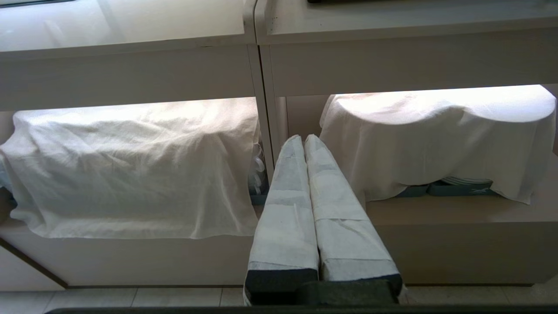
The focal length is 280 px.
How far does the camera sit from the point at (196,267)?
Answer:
93.5 centimeters.
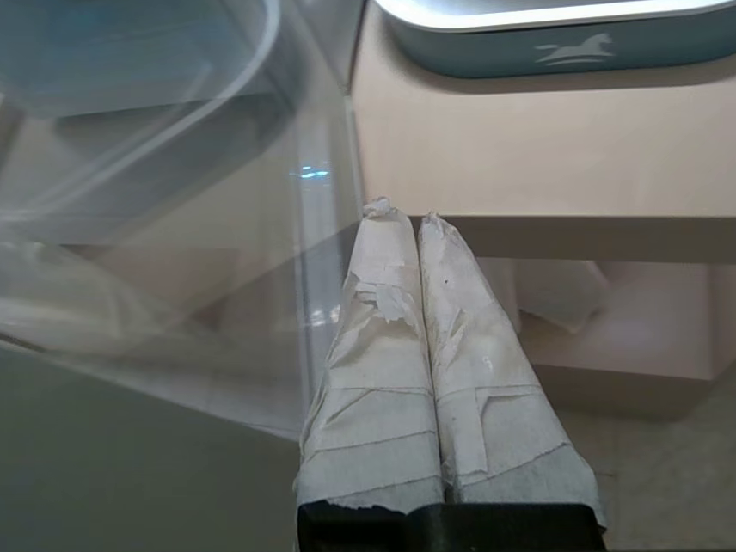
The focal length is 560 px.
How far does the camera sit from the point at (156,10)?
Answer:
59.7 centimeters.
